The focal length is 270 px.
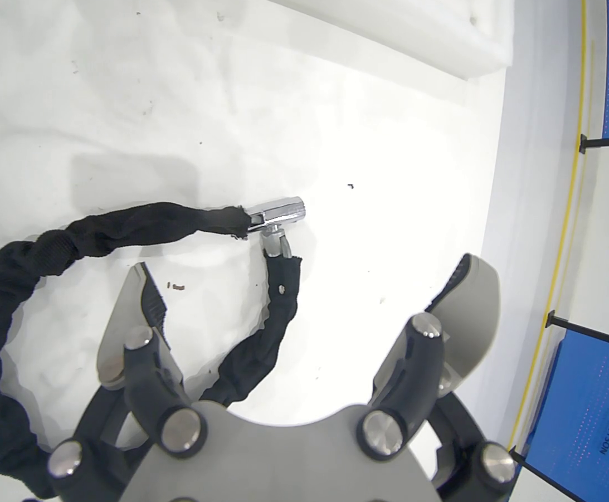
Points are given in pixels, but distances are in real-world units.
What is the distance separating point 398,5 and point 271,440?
26.1 cm

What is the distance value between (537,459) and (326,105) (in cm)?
385.6

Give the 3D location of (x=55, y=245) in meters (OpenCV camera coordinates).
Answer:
(-0.127, -0.002, 0.125)

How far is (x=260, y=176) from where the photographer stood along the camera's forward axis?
19.9cm

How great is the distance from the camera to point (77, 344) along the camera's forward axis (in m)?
0.16

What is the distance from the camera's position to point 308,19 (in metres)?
0.19

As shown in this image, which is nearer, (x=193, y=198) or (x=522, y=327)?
(x=193, y=198)

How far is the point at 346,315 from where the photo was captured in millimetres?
273

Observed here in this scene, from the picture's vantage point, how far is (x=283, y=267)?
7.94 inches

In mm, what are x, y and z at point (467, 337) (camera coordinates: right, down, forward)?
(48, 26, 80)

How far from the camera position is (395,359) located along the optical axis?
3.10 inches

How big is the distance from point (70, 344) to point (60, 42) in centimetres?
17.8

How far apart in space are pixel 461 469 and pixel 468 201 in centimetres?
33.4

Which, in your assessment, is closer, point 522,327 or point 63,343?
point 63,343

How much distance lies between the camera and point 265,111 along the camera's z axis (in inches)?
7.50

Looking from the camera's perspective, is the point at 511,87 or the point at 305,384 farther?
the point at 511,87

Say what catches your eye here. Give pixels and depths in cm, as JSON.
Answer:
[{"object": "lock", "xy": [276, 217], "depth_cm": 19.7}]

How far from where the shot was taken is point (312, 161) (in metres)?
0.22
